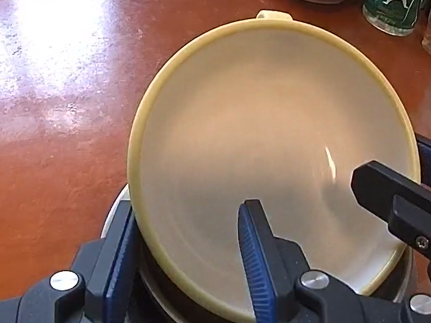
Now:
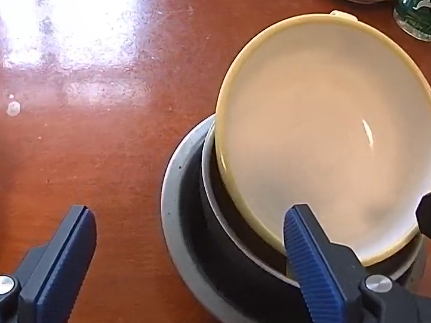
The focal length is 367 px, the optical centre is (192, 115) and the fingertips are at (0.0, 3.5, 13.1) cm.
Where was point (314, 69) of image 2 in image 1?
[253, 80]
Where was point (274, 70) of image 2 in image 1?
[205, 86]
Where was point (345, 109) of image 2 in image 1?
[296, 122]
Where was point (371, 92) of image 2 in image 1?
[323, 98]
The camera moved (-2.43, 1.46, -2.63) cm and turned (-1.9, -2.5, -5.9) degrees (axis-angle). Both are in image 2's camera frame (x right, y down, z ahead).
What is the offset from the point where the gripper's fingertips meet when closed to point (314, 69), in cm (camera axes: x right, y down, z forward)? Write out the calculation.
Match in image 1: (253, 80)
Lens distortion: too large to triangulate
Estimated depth ≈ 16.9 cm
Right of the camera ≈ 5.8 cm
Down from the camera ≈ -2.2 cm
From the fingertips = (right, down, depth) − fingertips = (5.8, -2.2, 16.9) − (0.0, 3.5, 13.1) = (5.8, -5.7, 3.8) cm
Between the fingers? no
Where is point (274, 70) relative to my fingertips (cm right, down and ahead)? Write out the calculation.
Match in image 1: (205, 86)
Lens distortion: small
Without the rotation = (205, 86) rotated by (1.9, 2.5, 5.9) degrees = (225, 76)
Disparity in x = 225 − 274 = -49 px
Pixels from centre = 225 − 192 = 33 px
Depth = (focal length × move right − pixels from centre × move ahead) / disparity = (367 × (-2.43) − 33 × (-2.63)) / (-49) = (-891.81 − (-86.79)) / (-49) = -805.02 / (-49) = 16.4 cm
Right of the camera = (x − centre x) × depth / focal length = (274 − 192) × 16.4 / 367 = 3.7 cm
Down from the camera = (y − centre y) × depth / focal length = (70 − 115) × 16.4 / 367 = -2.0 cm
From the fingertips = (right, down, depth) − fingertips = (3.7, -2.0, 16.4) − (0.0, 3.5, 13.1) = (3.7, -5.5, 3.3) cm
Between the fingers? no
